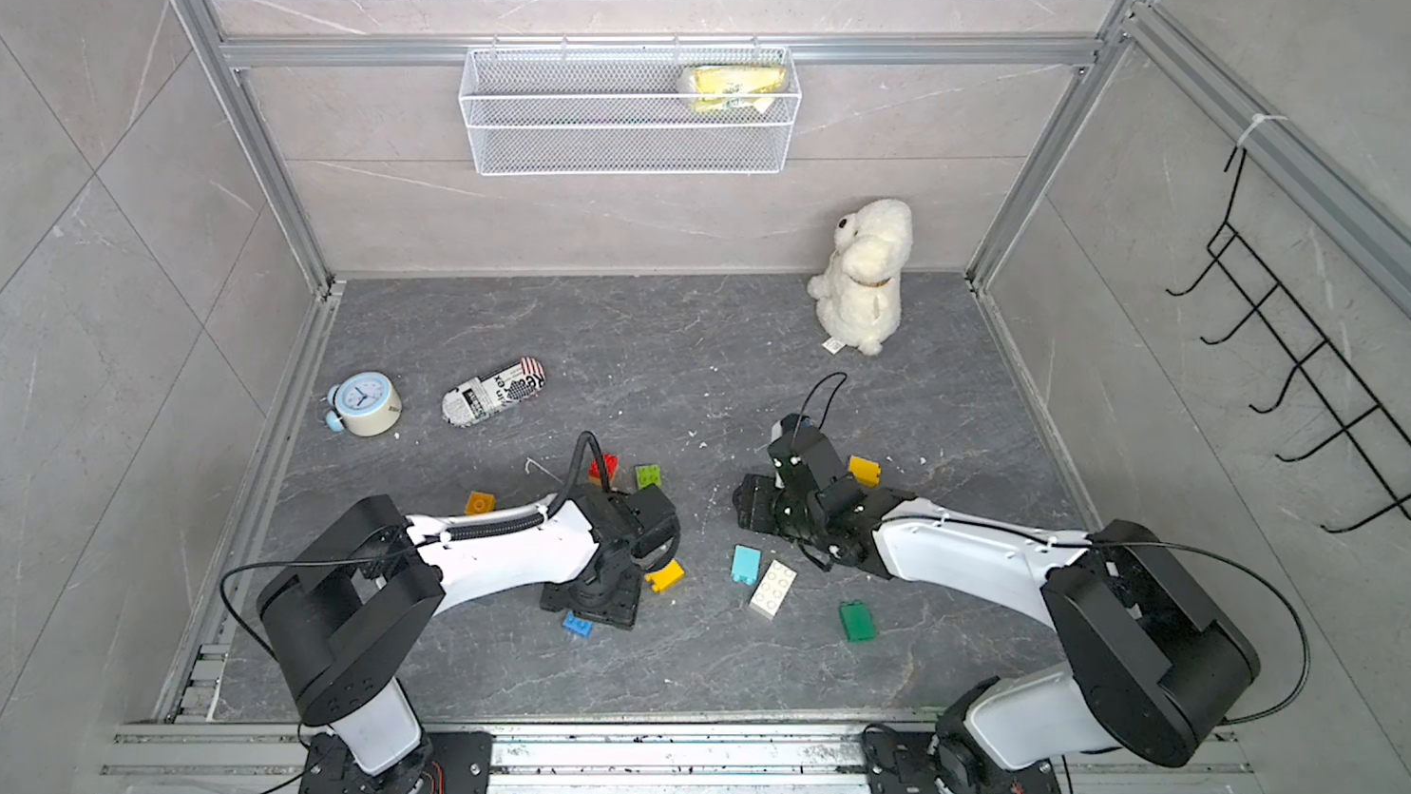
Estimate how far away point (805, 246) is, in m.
1.222
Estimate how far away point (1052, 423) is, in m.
1.097
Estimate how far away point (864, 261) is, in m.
1.009
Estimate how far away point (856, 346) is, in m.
1.107
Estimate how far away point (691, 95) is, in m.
0.883
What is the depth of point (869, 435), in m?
1.026
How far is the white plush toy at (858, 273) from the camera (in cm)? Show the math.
True size ≈ 22.6 cm
Opposite edges: (847, 345), (868, 201)
Apparent size = √((868 − 847)² + (345 − 201)²) = 146 px
Focal length ≈ 690 px
Distance = focal length × true size ÷ apparent size = 690 × 22.6 ÷ 146 = 106.8 cm
